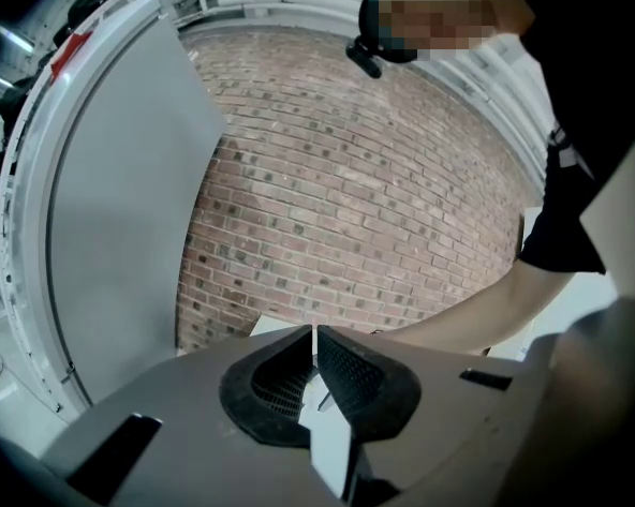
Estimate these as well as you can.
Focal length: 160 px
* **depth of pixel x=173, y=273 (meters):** 0.487
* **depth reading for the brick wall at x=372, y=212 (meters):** 0.659
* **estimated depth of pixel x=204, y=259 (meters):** 0.602
